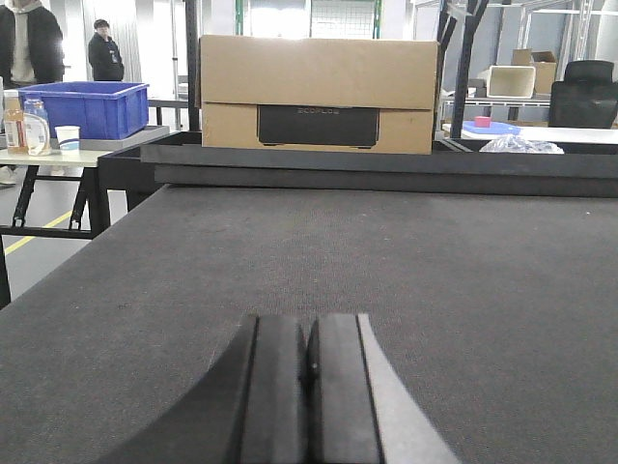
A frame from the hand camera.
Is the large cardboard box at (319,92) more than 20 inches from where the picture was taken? yes
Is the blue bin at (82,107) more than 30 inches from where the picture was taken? yes
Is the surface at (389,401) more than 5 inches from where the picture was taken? no
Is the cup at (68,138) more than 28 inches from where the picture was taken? yes
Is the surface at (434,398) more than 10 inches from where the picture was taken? yes
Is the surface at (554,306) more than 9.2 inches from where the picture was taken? yes
